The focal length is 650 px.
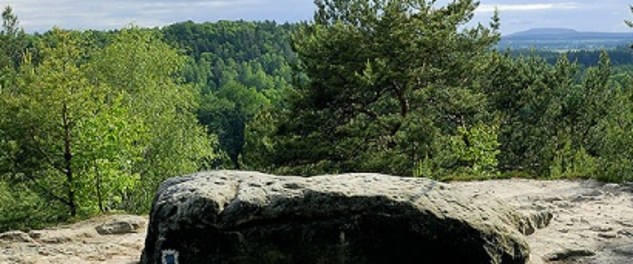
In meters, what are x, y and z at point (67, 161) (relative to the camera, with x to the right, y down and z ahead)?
(-6.93, 0.79, 19.16)

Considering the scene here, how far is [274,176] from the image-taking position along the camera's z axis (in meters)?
7.38

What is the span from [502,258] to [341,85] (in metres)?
16.9

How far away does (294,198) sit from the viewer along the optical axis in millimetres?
6481

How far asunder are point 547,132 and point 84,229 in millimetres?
26027

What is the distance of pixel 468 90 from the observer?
81.9 ft

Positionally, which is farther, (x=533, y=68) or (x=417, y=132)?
(x=533, y=68)

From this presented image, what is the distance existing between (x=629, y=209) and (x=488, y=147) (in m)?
11.1

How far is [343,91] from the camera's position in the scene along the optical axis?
23453 millimetres

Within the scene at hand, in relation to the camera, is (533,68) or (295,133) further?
(533,68)

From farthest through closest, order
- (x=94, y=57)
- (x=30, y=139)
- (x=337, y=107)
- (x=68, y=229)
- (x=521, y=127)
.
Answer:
(x=94, y=57), (x=521, y=127), (x=337, y=107), (x=30, y=139), (x=68, y=229)

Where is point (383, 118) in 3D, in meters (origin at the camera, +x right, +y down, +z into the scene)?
(2.43, -0.50, 23.17)

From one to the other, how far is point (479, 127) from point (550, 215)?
14.2 m

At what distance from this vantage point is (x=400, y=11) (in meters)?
23.6

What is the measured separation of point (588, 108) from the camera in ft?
112

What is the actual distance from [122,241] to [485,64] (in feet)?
57.8

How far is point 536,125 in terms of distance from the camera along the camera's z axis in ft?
108

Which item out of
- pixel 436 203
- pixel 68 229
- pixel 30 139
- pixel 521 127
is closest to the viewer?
pixel 436 203

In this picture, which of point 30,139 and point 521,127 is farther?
point 521,127

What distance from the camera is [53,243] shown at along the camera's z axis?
11042 mm

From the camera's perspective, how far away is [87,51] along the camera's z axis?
1952 inches

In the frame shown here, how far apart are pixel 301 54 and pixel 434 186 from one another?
1740 centimetres

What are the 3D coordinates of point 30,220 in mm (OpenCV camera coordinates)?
(-8608, 2636, 20932)
